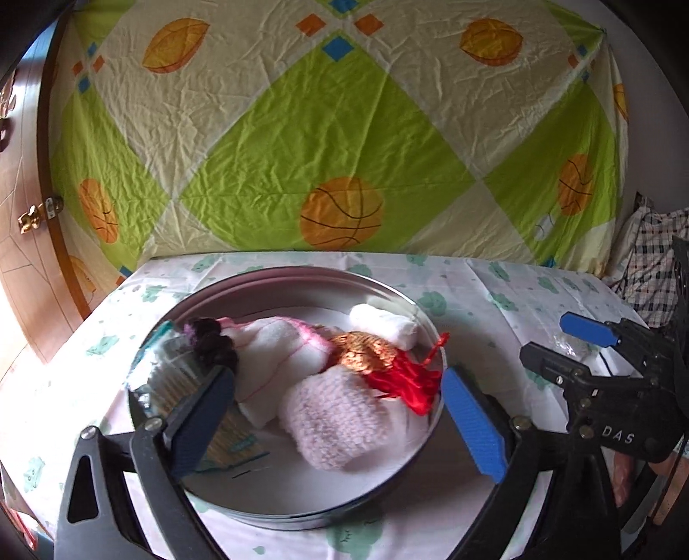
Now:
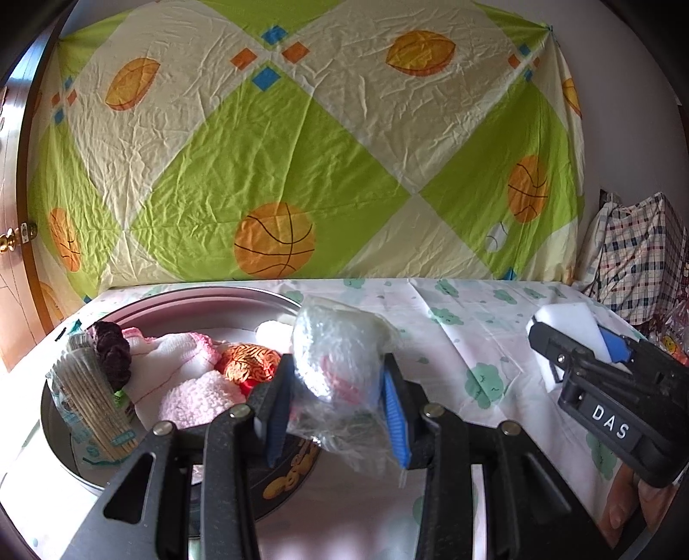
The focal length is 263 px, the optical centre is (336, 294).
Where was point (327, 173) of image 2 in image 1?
[401, 153]
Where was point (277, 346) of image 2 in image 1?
[379, 331]
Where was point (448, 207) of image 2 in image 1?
[505, 194]
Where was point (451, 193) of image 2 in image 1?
[510, 182]
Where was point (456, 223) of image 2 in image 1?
[510, 210]
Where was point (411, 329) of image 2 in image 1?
[477, 313]
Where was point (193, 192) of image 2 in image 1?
[256, 161]
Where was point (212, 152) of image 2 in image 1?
[279, 120]
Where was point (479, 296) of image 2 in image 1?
[527, 282]
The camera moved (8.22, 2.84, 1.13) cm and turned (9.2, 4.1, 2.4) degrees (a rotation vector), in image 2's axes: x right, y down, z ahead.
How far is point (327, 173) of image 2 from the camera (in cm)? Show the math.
In image 1: (401, 153)
Lens distortion: too large to triangulate
Depth by eye ≈ 39.5 cm
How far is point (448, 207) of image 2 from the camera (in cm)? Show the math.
In image 1: (505, 194)
Lens distortion: too large to triangulate
Depth by eye ≈ 45.8 cm
